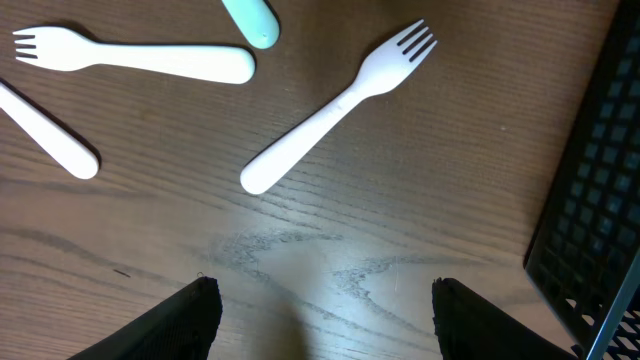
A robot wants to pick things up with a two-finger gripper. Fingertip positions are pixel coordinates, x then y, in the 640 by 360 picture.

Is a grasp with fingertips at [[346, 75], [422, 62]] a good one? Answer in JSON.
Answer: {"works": false, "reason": "slips"}

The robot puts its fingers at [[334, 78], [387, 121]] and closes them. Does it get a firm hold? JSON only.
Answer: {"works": false, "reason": "slips"}

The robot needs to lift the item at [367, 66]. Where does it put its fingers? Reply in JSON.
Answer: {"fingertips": [[358, 40], [408, 96]]}

